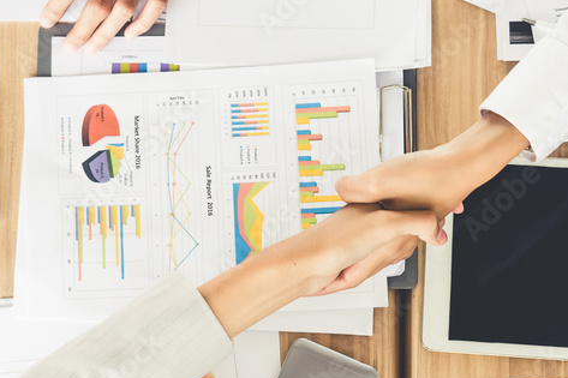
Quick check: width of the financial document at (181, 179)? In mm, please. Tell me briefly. Around 174 millimetres, I'd say.
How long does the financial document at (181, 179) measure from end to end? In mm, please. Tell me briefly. 308 millimetres end to end.
